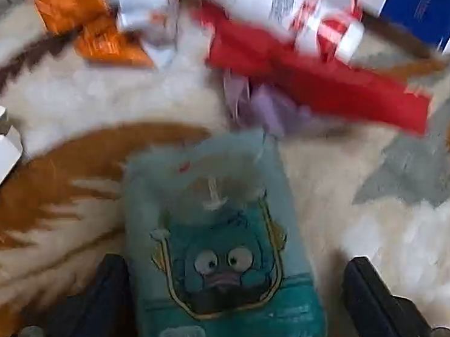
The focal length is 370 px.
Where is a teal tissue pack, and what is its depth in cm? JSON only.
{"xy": [223, 285], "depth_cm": 10.5}
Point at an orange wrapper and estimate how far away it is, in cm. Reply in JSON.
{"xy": [71, 3], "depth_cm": 16.2}
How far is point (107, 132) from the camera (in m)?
0.163
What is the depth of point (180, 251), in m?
0.111
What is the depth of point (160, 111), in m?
0.167
